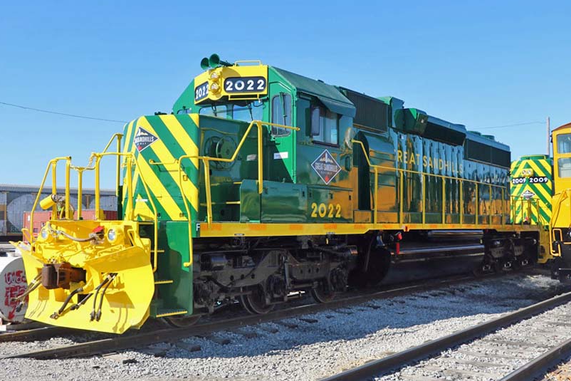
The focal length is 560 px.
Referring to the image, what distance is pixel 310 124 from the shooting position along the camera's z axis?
7642 millimetres

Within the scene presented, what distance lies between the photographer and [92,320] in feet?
19.0

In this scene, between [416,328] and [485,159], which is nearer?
[416,328]

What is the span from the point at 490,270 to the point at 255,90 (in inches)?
362

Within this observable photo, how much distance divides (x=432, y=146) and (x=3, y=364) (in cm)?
899

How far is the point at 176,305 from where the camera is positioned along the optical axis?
6.07m

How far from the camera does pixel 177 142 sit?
6.69 m

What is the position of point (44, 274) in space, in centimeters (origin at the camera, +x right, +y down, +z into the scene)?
(-258, 90, 600)

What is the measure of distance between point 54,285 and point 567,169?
984 cm

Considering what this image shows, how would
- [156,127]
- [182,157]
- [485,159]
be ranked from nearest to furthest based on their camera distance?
[182,157]
[156,127]
[485,159]

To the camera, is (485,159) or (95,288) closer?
(95,288)

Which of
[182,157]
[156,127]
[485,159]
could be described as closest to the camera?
[182,157]

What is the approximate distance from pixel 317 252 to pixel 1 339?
4.31 metres

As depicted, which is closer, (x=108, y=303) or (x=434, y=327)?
(x=108, y=303)

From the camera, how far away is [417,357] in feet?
18.2

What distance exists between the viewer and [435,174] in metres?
11.7

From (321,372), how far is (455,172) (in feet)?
27.3

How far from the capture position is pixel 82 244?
6.10m

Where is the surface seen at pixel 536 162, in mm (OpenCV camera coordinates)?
(7643, -869, 17258)

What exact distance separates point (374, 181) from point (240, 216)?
3178 mm

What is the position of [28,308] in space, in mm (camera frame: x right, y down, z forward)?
(-3018, 1377, 6554)

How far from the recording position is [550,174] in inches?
671

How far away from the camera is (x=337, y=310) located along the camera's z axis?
812cm
